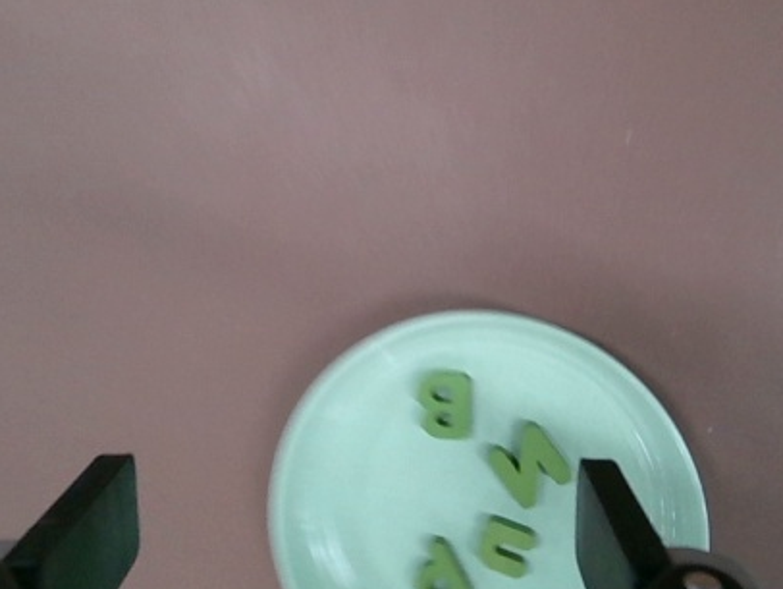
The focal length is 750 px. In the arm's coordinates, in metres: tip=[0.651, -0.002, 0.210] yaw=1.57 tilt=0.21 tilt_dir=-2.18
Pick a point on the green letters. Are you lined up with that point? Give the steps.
Green letters: pixel (448, 404)
Spot straight below the gripper: (456, 356)
Error right in the picture ≈ -0.004 m
Error up in the picture ≈ -0.023 m
Picture right, in the arm's axes = (cos(yaw), sin(yaw)) = (cos(1.57), sin(1.57)) = (0.001, 1.000)
Picture up, in the arm's axes = (-sin(yaw), cos(yaw)) = (-1.000, 0.001)
Move = error right * picture right + error up * picture up = -0.004 * (0.001, 1.000) + (-0.023) * (-1.000, 0.001) = (0.023, -0.004) m
Goal = tip + move = (0.651, -0.002) + (0.023, -0.004) = (0.674, -0.006) m
Length of the move = sqrt(0.023^2 + (-0.004)^2) = 0.023 m
Lined up (within 0.02 m)? 0.023 >= 0.02, so no
